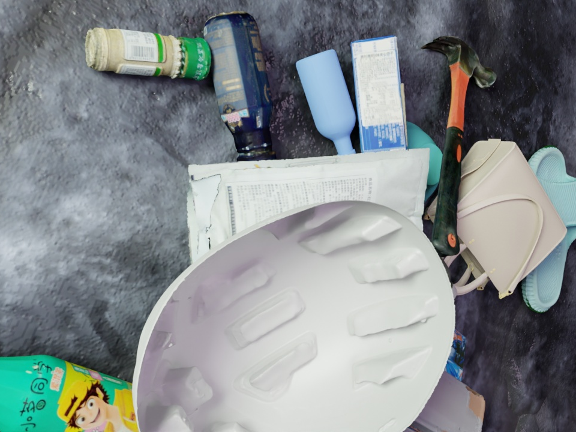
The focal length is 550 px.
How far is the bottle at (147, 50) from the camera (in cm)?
51.7
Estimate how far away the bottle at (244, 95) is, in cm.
56.6
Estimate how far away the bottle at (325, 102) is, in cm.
63.8
